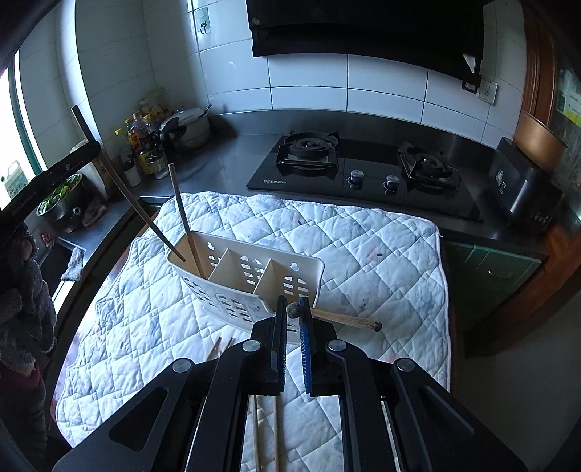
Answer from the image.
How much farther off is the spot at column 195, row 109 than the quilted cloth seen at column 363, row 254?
Something like 0.383 m.
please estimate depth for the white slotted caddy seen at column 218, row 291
Approximately 0.245 m.
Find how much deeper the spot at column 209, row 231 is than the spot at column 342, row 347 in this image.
It's 0.422 m deeper.
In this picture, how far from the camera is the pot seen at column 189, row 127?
0.792 m from the camera.
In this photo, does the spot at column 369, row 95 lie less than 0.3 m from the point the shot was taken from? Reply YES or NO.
NO
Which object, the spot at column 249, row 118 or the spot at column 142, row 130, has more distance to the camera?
That would be the spot at column 249, row 118.
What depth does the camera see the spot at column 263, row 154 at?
It's 0.789 m away.
